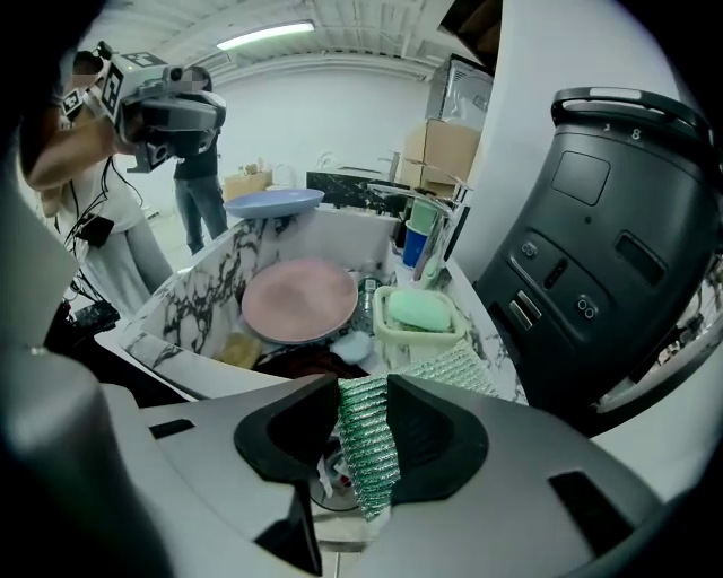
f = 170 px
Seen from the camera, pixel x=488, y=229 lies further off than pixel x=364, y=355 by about 33.1 centimeters.
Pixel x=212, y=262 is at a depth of 22.7 centimeters.
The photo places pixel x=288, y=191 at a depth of 45.0 centimeters.
